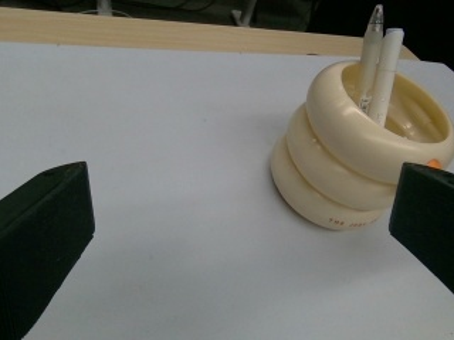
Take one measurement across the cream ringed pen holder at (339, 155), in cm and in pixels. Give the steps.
Real size ≈ 12.6 cm
Opposite edges: (283, 194), (422, 89)
Apparent size = √((422 − 283)² + (194 − 89)²) = 174 px
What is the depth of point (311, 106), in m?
0.202
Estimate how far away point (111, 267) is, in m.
0.185
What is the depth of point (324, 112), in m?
0.191
